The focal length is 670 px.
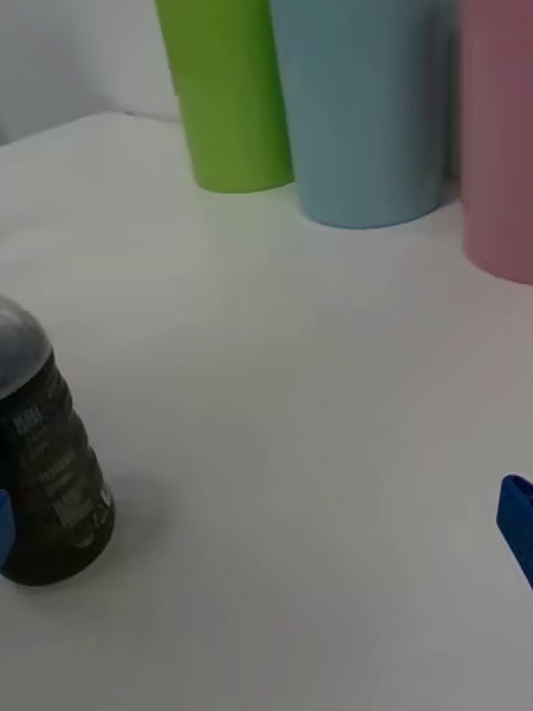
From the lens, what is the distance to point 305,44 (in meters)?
0.542

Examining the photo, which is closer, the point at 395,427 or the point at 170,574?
the point at 170,574

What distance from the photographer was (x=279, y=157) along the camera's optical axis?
2.382ft

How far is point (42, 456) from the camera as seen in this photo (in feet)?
0.991

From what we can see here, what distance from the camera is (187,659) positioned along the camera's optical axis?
299 millimetres

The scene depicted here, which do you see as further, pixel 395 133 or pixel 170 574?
pixel 395 133

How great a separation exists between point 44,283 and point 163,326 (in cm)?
16.7

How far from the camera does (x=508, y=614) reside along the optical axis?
29.7 centimetres

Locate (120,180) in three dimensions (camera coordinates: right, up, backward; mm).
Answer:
(-189, 226, -837)

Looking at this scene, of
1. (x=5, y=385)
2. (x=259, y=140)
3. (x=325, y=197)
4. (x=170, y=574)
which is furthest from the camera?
(x=259, y=140)

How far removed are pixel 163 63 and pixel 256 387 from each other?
2.336ft

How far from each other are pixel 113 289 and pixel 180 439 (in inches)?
8.93

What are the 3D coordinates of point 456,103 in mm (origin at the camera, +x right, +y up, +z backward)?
(192, 255, -656)

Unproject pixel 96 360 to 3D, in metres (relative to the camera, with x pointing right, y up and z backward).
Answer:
(-0.130, -0.003, -0.506)

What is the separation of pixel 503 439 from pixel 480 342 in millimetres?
97

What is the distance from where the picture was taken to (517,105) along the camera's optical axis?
43.8 cm

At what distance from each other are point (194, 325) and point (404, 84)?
10.68 inches

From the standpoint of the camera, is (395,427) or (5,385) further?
(395,427)

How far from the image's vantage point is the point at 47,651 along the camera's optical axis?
311 millimetres

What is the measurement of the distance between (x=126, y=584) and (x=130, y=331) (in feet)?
0.790

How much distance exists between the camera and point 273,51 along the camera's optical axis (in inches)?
25.92

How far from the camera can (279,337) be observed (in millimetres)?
498

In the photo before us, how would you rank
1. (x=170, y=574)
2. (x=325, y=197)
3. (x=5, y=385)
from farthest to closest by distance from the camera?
(x=325, y=197) → (x=170, y=574) → (x=5, y=385)
